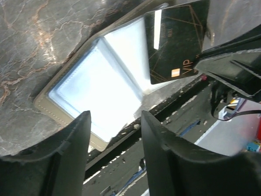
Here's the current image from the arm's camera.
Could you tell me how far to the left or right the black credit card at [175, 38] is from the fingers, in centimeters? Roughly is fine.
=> right 6 centimeters
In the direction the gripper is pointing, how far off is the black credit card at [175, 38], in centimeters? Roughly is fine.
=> 7 centimeters
